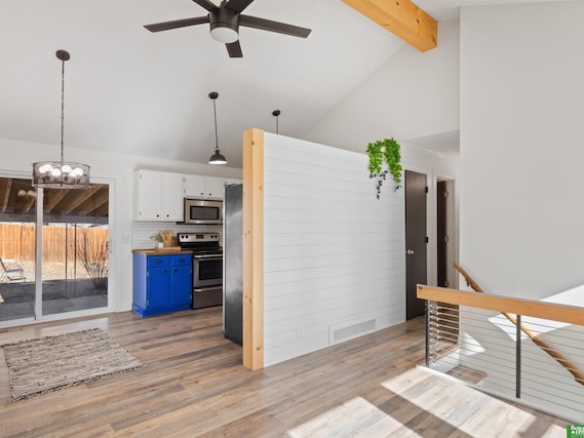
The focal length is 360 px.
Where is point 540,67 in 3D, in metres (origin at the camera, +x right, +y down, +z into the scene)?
(2.46, -1.51, 3.65)

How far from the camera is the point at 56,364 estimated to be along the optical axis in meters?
3.62

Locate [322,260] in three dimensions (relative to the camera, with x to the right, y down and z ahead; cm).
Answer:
(36, 48, 422)

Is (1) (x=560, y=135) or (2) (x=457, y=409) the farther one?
(1) (x=560, y=135)

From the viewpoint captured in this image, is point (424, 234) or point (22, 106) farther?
point (424, 234)

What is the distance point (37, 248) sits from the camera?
5.31 m

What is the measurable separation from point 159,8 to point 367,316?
14.1 ft

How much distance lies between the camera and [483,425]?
2588 mm

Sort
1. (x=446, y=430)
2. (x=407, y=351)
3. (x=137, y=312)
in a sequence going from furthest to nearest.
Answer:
(x=137, y=312) > (x=407, y=351) > (x=446, y=430)

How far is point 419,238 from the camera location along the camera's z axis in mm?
5718

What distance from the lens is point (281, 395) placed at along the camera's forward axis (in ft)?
9.91

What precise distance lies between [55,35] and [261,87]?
2.54 meters

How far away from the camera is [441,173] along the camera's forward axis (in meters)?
6.26

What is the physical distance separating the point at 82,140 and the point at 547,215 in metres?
5.97

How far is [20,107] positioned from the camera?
4.47m

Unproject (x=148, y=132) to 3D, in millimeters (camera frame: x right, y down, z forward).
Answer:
(-2223, -1333, 5601)

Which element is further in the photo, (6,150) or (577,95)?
(6,150)

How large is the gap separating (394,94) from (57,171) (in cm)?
443

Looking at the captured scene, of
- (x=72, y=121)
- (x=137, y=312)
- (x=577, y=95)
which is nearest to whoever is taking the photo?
(x=577, y=95)

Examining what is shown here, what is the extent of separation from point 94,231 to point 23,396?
3.27 meters

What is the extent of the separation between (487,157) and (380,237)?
165cm

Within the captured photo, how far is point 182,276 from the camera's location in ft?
19.8

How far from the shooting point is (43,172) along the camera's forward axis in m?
3.33
